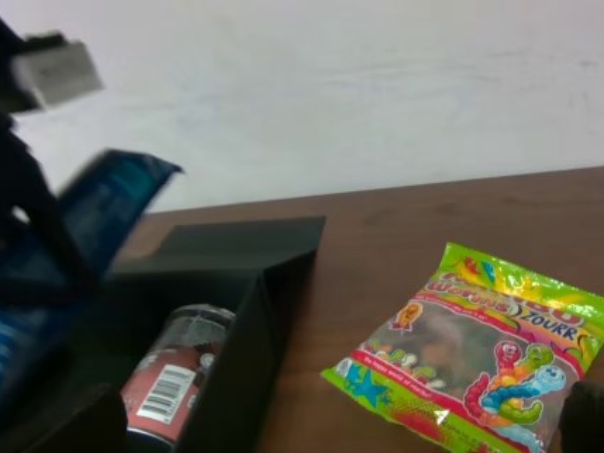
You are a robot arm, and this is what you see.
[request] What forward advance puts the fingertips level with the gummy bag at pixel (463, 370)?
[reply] 0.159 m
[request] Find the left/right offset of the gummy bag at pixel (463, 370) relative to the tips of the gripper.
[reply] right by 0.079 m
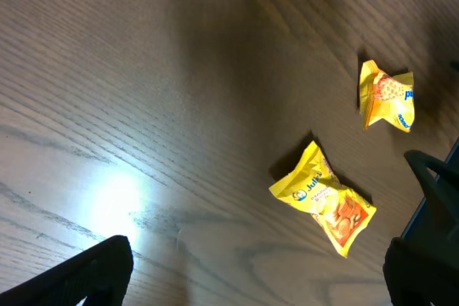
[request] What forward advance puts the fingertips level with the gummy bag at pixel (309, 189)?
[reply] 0.154 m
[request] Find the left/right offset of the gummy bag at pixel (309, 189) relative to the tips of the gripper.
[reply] right by 0.052 m
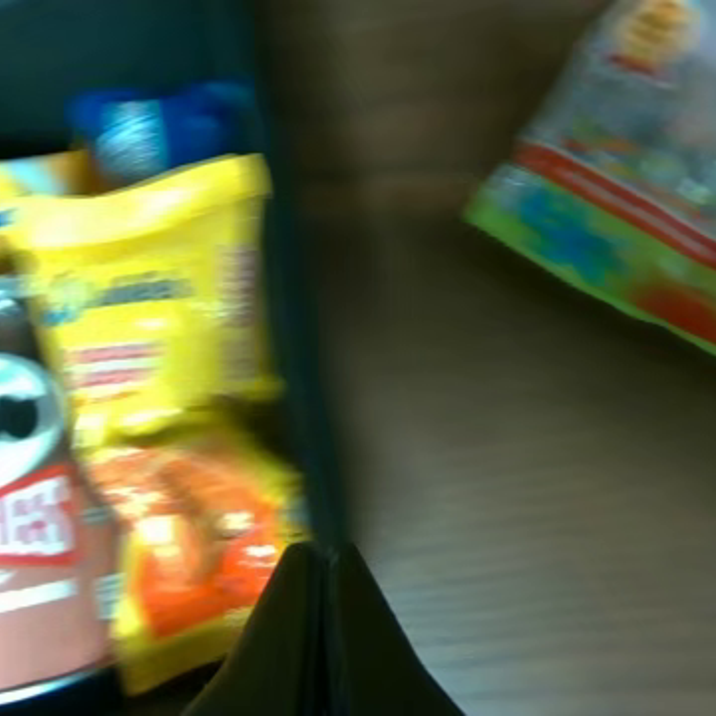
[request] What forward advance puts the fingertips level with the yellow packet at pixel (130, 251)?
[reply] 0.075 m
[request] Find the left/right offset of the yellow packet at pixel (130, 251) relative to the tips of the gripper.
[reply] left by 0.043 m
